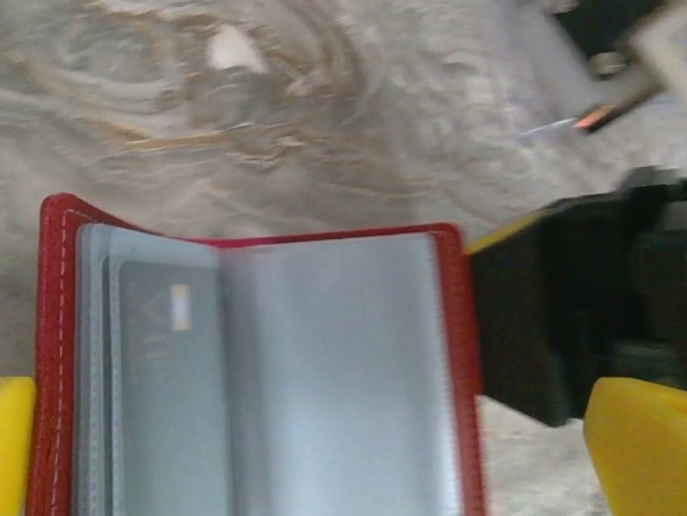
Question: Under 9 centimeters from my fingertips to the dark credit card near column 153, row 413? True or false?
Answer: True

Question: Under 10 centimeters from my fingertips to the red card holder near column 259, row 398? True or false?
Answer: True

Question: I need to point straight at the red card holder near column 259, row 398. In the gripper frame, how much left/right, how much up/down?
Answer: Left: 1.6 centimeters; down: 4.9 centimeters

